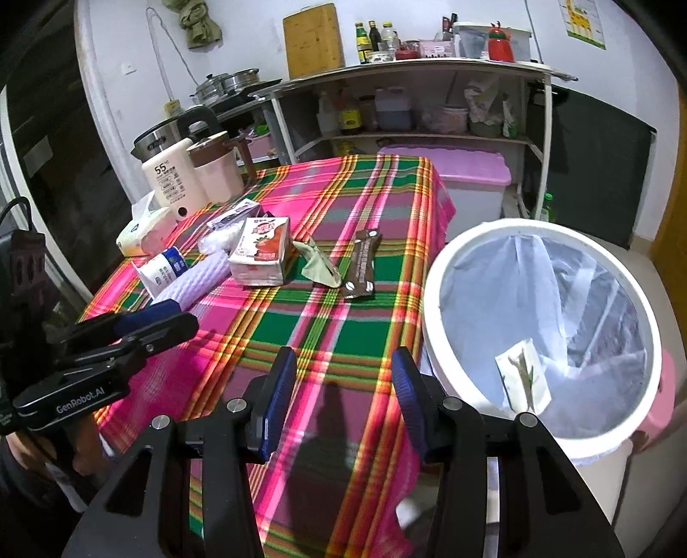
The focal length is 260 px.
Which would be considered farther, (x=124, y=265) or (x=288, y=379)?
(x=124, y=265)

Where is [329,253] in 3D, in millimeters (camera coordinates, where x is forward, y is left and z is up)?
(271, 13, 37)

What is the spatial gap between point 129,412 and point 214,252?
7.88 inches

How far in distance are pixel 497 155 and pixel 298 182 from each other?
88.0cm

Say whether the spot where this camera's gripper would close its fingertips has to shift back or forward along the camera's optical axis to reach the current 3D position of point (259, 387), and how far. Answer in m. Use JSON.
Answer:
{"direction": "back", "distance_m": 0.041}

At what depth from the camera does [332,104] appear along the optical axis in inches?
39.70

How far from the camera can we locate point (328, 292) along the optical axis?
230mm

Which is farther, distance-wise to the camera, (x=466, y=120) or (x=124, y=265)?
(x=466, y=120)

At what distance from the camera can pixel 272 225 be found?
0.855 ft

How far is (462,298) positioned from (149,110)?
63.24 inches

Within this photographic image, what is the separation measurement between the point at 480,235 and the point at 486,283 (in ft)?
0.180

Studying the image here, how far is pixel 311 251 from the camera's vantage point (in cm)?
24.7

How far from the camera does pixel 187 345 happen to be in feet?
0.721

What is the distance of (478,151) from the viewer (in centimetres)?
88.0

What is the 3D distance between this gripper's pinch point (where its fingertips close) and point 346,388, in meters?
0.045

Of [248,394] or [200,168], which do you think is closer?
[248,394]

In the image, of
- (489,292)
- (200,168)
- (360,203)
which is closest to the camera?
(489,292)

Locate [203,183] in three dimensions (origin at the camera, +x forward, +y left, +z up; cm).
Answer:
(42.8, 26.3, 20.3)

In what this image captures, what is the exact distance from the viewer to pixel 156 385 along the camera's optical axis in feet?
0.624

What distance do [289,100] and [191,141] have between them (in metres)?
0.708

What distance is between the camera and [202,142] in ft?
1.274

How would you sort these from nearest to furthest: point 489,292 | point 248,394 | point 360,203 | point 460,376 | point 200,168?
point 248,394 → point 460,376 → point 489,292 → point 360,203 → point 200,168

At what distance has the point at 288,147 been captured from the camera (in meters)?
0.969

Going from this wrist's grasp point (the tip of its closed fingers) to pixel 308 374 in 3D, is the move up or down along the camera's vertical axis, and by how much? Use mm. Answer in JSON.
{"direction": "down", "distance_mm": 23}

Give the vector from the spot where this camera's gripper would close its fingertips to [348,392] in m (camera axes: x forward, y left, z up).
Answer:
(0.032, -0.004, -0.030)

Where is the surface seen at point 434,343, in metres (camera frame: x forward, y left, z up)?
(0.163, -0.061, -0.035)

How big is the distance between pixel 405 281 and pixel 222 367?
0.552 ft
